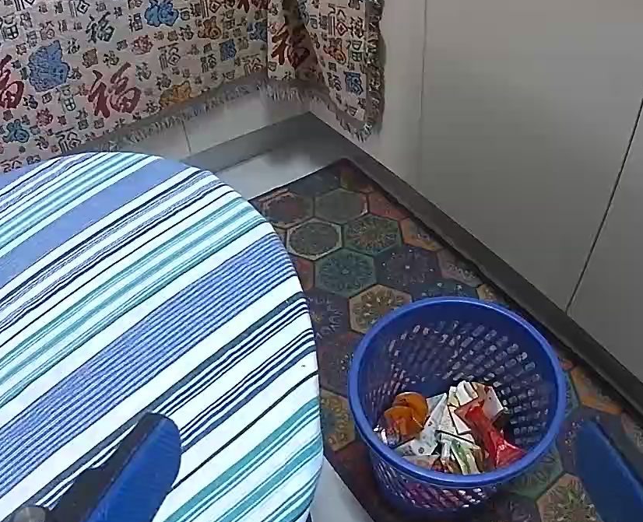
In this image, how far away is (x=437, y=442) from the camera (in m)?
0.656

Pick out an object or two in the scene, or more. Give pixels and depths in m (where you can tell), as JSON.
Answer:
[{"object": "colourful rug", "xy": [376, 234], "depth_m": 1.074}, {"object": "patterned cloth", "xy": [72, 8], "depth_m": 0.784}, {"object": "blue mesh basket", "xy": [447, 493]}, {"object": "striped blue cloth", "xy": [34, 359], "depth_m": 0.319}, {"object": "trash", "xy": [451, 428], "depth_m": 0.658}]

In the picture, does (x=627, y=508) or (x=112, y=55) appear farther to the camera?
(x=112, y=55)

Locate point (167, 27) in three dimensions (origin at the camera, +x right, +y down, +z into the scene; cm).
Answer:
(-35.2, -51.3, 93.0)

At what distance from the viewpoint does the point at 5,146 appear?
2.859ft

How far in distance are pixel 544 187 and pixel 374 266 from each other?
0.421 metres

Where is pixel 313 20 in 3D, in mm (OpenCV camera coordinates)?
(-28, -509, 921)

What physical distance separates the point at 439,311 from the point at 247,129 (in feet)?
2.755

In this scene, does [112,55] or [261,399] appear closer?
[261,399]

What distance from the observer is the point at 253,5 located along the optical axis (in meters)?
1.001

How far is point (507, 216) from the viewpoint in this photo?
2.574ft

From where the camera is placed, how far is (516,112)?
26.00 inches

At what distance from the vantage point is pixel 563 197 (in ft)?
2.127

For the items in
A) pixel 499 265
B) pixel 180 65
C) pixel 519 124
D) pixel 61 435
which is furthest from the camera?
pixel 180 65

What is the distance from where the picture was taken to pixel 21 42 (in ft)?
2.503

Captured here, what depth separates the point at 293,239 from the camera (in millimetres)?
1087

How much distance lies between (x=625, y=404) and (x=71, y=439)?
84.3 cm

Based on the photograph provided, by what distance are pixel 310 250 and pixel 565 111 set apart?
63.0 centimetres
